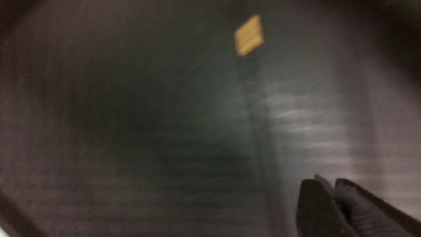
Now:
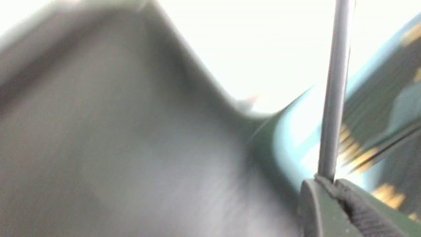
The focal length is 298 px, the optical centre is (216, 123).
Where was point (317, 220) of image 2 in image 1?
on the gripper
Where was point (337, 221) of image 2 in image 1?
on the gripper
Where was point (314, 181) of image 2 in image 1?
on the gripper
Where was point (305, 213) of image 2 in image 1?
on the gripper
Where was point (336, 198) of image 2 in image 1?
on the gripper
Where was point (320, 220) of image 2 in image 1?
on the gripper
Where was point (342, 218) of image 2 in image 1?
on the gripper
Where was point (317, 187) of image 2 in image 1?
on the gripper
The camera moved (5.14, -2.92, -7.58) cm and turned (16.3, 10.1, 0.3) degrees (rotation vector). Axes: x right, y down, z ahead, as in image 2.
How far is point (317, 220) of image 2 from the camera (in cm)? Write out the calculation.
Match in image 1: it moves with the camera, so can't triangulate
Depth by eye ≈ 8.5 cm
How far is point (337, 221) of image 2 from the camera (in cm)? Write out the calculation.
Match in image 1: it moves with the camera, so can't triangulate
Depth by eye ≈ 8.5 cm
